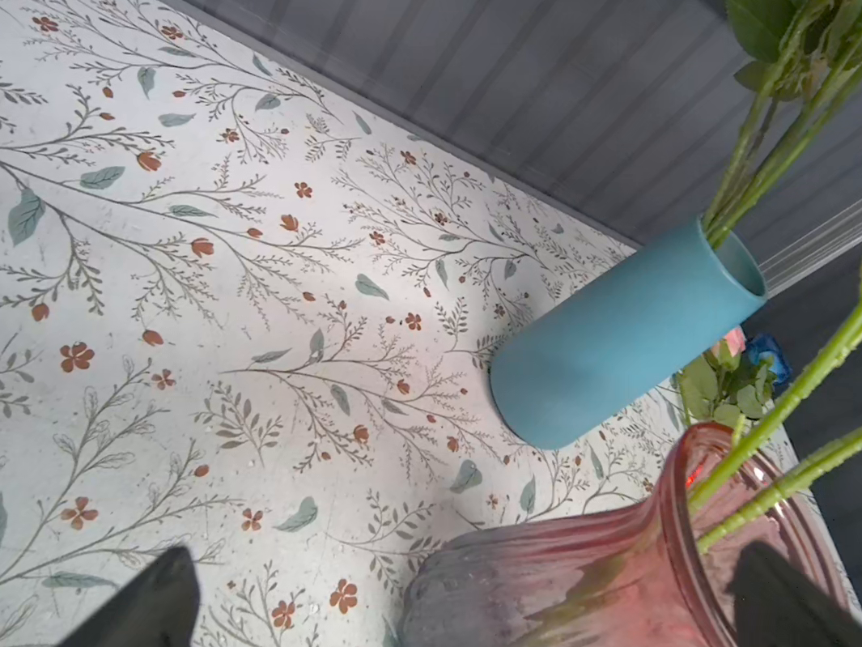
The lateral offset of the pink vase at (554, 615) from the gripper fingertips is 0.041 m right.
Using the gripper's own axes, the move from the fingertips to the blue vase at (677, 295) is 0.140 m right, 0.091 m down and 0.247 m forward.
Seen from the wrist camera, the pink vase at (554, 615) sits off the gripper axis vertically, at 0.162 m down.
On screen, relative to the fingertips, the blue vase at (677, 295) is higher.
